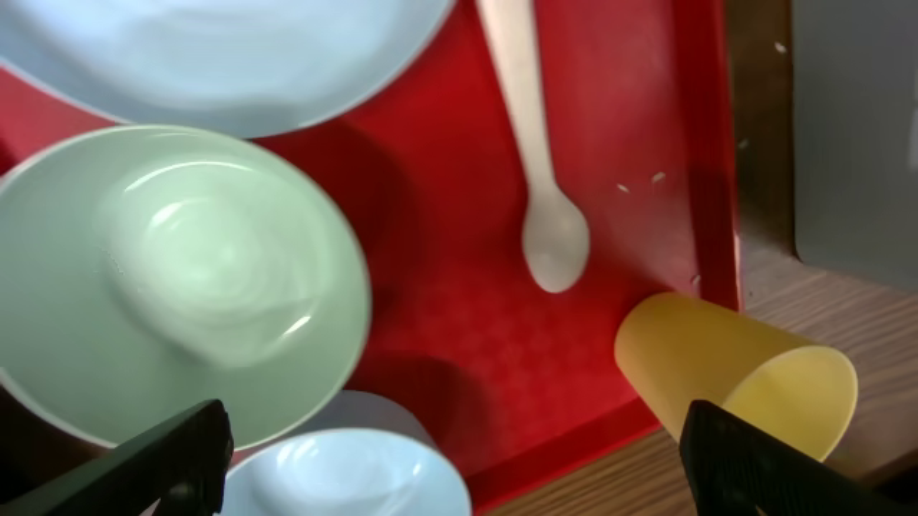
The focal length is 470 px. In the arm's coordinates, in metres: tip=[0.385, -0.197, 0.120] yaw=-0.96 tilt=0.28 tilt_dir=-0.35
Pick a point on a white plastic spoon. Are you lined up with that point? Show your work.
White plastic spoon: at (555, 231)
Where the gripper would land: (394, 253)
Gap right in the image ≈ 0.075 m
Gap up in the image ≈ 0.008 m
Image right, in the arm's axes = (cos(yaw), sin(yaw)) = (cos(-0.96), sin(-0.96)) = (0.574, -0.819)
Image up, in the arm's axes = (-sin(yaw), cos(yaw)) = (0.819, 0.574)
Move = gap right · image right + gap up · image up = 0.075 · (0.574, -0.819) + 0.008 · (0.819, 0.574) = (0.050, -0.057) m
Goal = tip + move = (0.385, -0.197) + (0.050, -0.057) = (0.435, -0.254) m
Distance to move = √(0.050² + (-0.057)²) = 0.076 m
Lined up (within 0.02 m)? 0.076 ≥ 0.02, so no
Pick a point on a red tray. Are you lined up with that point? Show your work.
Red tray: at (489, 350)
Where the gripper would land: (394, 253)
Gap right in the image ≈ 0.047 m
Gap up in the image ≈ -0.056 m
Image right, in the arm's axes = (cos(yaw), sin(yaw)) = (cos(-0.96), sin(-0.96)) = (0.574, -0.819)
Image up, in the arm's axes = (-sin(yaw), cos(yaw)) = (0.819, 0.574)
Move = gap right · image right + gap up · image up = 0.047 · (0.574, -0.819) + (-0.056) · (0.819, 0.574) = (-0.019, -0.071) m
Goal = tip + move = (0.385, -0.197) + (-0.019, -0.071) = (0.366, -0.268) m
Distance to move = √((-0.019)² + (-0.071)²) = 0.073 m
Lined up (within 0.02 m)? 0.073 ≥ 0.02, so no
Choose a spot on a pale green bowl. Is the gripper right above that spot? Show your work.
Pale green bowl: at (96, 373)
Where the gripper would land: (394, 253)
Gap right in the image ≈ -0.114 m
Gap up in the image ≈ -0.032 m
Image right, in the arm's axes = (cos(yaw), sin(yaw)) = (cos(-0.96), sin(-0.96)) = (0.574, -0.819)
Image up, in the arm's axes = (-sin(yaw), cos(yaw)) = (0.819, 0.574)
Move = gap right · image right + gap up · image up = -0.114 · (0.574, -0.819) + (-0.032) · (0.819, 0.574) = (-0.092, 0.075) m
Goal = tip + move = (0.385, -0.197) + (-0.092, 0.075) = (0.293, -0.122) m
Distance to move = √((-0.092)² + 0.075²) = 0.119 m
Lined up (within 0.02 m)? 0.119 ≥ 0.02, so no
